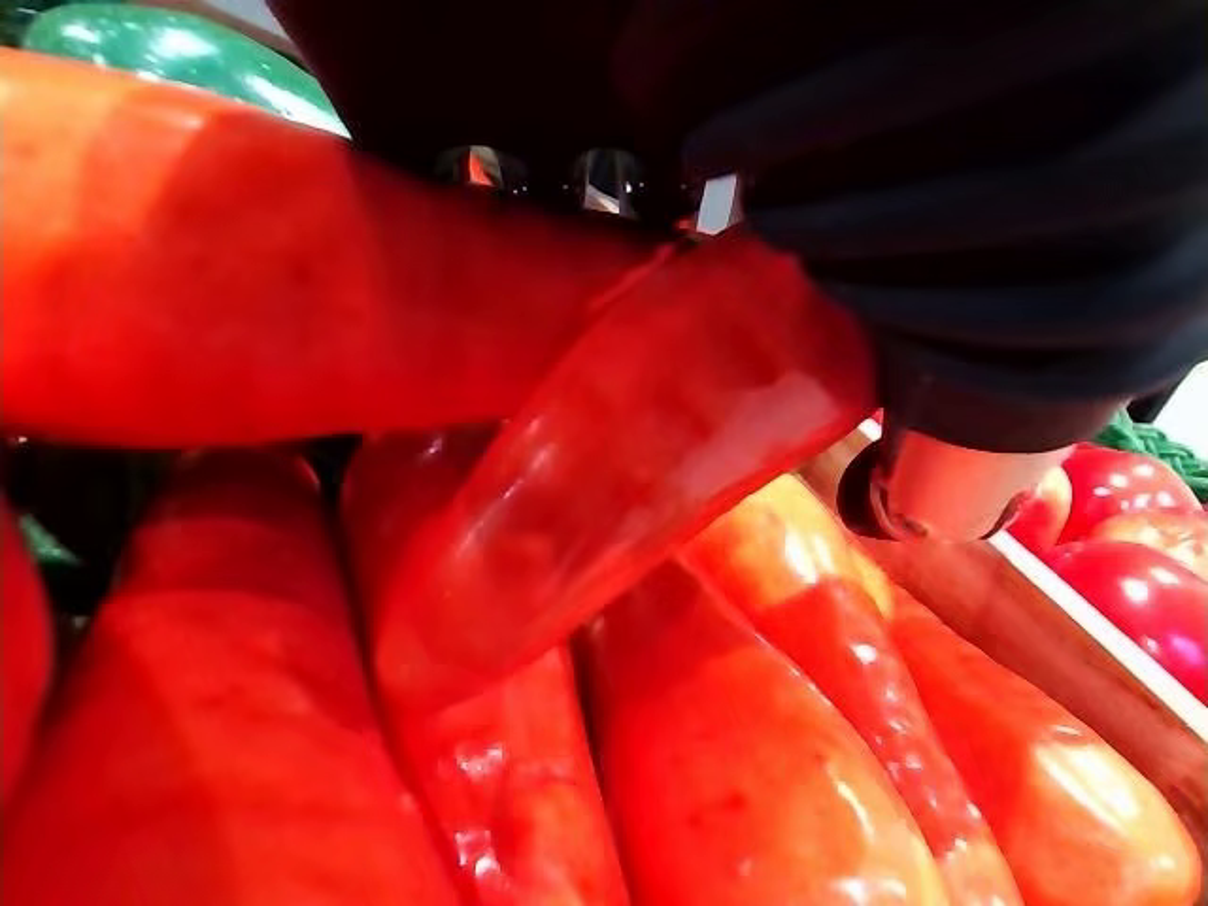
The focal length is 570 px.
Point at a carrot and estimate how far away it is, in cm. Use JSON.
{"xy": [219, 278], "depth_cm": 4.9}
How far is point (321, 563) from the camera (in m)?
0.07
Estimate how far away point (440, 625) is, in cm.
6.1
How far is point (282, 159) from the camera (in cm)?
5.1
